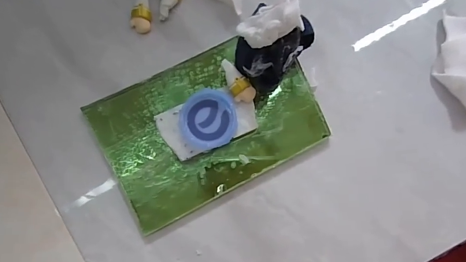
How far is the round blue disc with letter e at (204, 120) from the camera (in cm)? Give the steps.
Edge pixels: (207, 88), (207, 151)
Actual size: about 3.0 cm
Size in pixels = 151 - 88 = 63 px
Focal length: about 310 px
Depth = focal length * actual size / size in pixels = 310 * 3.0 / 63 = 14.8 cm
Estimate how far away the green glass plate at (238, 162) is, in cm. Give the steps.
Edge pixels: (112, 172), (306, 77)
Actual size: about 10.4 cm
Size in pixels = sqrt((306 - 112)^2 + (172 - 77)^2) = 216 px
Depth = focal length * actual size / size in pixels = 310 * 10.4 / 216 = 14.9 cm
